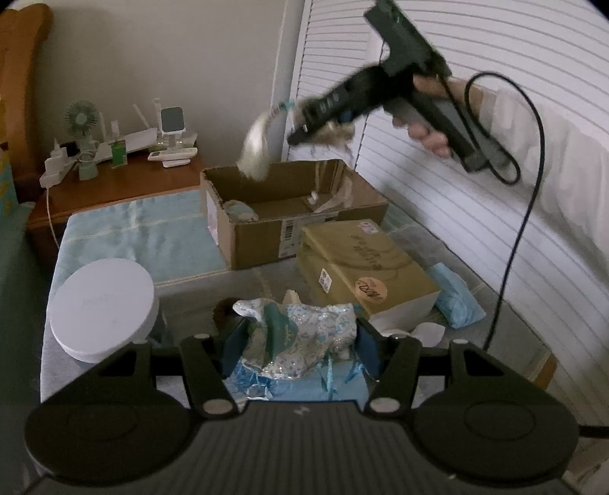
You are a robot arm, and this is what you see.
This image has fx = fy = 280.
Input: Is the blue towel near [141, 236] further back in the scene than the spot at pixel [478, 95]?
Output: Yes.
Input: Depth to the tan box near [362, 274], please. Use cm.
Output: 25.4 cm.
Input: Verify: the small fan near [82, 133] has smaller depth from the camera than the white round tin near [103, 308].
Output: No.
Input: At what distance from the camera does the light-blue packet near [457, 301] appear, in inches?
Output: 11.4 in.
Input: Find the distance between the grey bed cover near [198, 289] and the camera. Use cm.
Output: 29.2 cm.
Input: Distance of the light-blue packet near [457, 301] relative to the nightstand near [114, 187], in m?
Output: 0.704 m.
